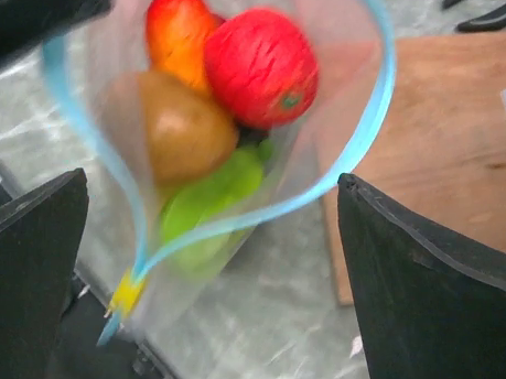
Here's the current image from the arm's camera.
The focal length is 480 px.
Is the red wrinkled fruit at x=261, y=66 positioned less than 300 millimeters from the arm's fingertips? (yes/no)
yes
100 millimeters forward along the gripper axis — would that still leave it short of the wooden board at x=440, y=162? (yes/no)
yes
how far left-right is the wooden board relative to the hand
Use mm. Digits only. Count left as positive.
-182
